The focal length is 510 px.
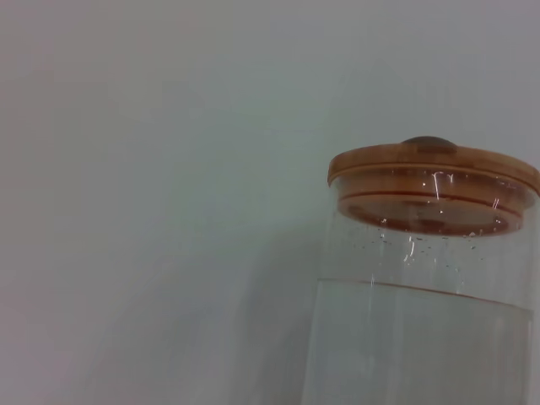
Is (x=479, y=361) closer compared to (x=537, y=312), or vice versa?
(x=479, y=361)

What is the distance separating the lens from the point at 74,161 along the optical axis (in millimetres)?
458

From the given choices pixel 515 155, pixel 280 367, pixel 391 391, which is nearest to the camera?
pixel 391 391

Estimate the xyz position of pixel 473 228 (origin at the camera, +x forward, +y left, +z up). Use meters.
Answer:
(0.345, -0.139, -0.016)

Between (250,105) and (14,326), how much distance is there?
0.280 meters

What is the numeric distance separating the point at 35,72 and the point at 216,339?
290 millimetres

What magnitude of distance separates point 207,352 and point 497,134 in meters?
0.348

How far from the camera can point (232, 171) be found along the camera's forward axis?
1.551 feet

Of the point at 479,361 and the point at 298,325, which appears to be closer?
the point at 479,361

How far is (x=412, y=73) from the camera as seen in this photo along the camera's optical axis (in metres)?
0.516

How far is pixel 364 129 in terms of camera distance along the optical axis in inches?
19.60

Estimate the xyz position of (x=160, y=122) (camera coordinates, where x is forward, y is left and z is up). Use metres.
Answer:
(0.475, 0.095, 0.076)

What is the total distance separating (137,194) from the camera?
45.8 cm

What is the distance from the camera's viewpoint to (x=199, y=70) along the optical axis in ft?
1.609

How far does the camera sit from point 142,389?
42.5 centimetres

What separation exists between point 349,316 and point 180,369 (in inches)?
6.63

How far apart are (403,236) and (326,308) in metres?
0.075

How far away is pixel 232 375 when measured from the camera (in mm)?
437

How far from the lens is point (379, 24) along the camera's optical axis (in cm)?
52.4

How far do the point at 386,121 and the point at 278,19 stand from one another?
147 millimetres

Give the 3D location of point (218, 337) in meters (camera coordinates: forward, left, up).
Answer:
(0.442, 0.039, -0.113)

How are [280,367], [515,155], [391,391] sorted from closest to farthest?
[391,391]
[280,367]
[515,155]

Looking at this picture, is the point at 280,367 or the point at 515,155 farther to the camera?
the point at 515,155
